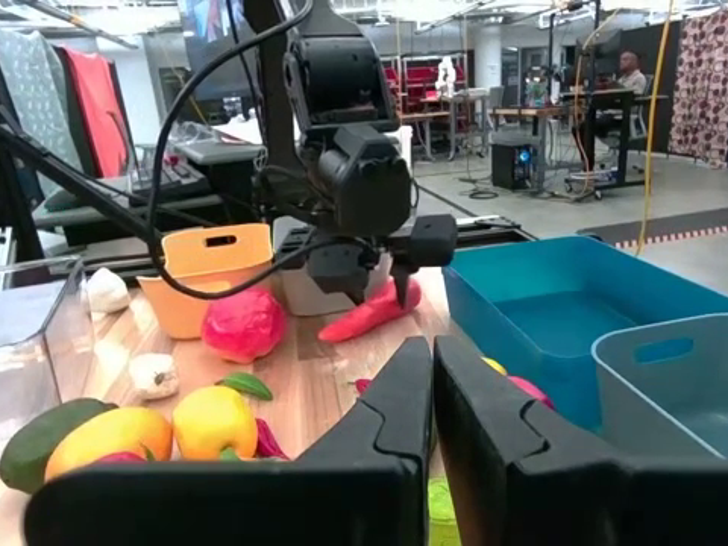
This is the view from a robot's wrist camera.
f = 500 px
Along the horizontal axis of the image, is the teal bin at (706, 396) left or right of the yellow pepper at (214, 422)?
right
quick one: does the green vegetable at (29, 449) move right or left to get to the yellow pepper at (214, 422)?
right
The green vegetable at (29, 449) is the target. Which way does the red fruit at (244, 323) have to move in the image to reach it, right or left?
left
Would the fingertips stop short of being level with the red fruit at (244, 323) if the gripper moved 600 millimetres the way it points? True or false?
false
